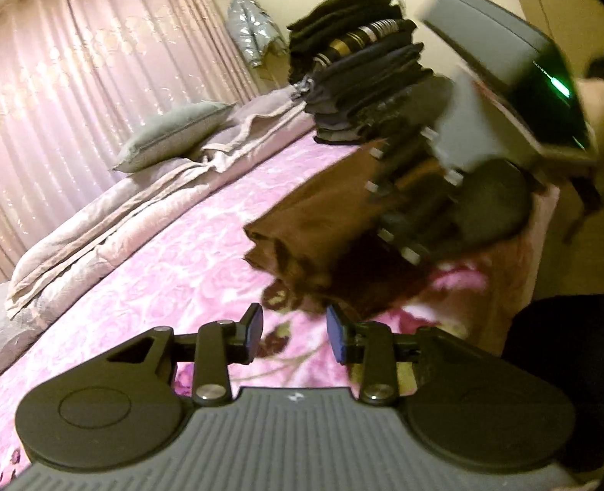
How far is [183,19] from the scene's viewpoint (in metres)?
1.674

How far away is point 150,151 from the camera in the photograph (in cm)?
70.3

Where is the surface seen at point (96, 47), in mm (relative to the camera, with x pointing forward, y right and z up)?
(1410, -1643, 1586)

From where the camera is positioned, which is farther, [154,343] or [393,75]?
[393,75]

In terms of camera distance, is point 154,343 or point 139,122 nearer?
point 154,343

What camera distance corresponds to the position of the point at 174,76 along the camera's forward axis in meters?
1.867

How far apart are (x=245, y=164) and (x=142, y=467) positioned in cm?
85.0

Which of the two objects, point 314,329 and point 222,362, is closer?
point 222,362

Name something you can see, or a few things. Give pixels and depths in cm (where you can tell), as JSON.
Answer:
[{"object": "pink floral bed", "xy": [178, 279], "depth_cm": 42.1}, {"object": "grey cushion", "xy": [174, 133], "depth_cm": 73.7}, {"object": "folded brown knit garment", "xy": [324, 217]}]

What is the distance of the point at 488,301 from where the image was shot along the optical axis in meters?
0.187

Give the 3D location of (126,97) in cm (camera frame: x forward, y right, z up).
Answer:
(169.5, -135.5, 114.5)

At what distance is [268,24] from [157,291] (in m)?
2.074

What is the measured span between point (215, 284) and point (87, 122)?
207.6cm

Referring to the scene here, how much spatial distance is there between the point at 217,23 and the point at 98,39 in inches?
40.93

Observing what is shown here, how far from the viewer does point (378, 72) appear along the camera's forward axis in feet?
1.866

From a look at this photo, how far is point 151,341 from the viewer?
8.5 cm

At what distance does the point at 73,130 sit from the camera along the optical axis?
1433 millimetres

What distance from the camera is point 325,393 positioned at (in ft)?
0.204
